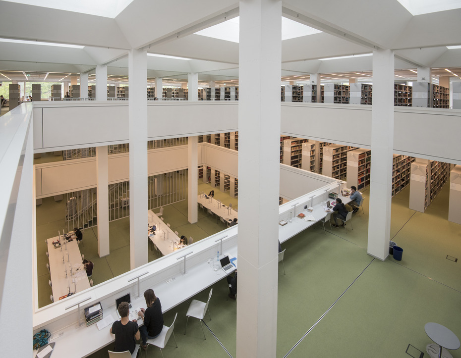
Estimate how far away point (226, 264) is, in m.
5.266
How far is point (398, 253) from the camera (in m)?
6.328
